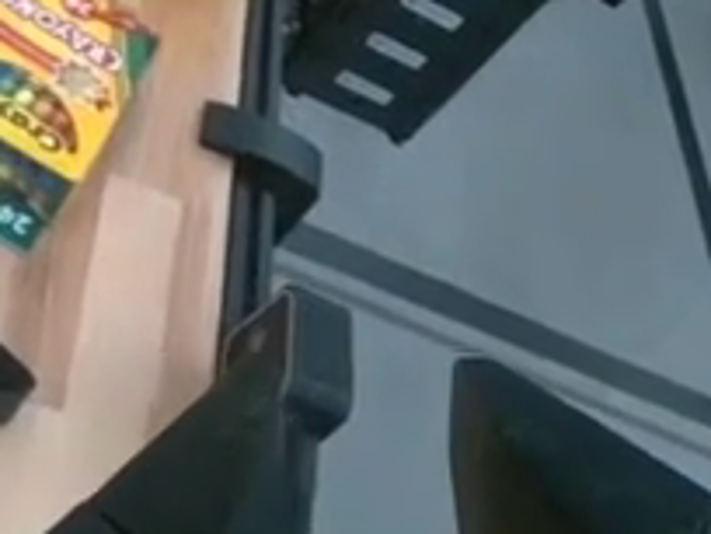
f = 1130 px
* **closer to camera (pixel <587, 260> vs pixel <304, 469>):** Pixel <304, 469>
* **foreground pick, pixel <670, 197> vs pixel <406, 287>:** Pixel <406, 287>
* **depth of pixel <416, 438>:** 1.68 m
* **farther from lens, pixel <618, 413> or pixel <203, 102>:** Pixel <618, 413>
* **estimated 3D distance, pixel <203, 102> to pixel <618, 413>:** 1.60 m
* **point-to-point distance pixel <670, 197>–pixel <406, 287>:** 0.91 m
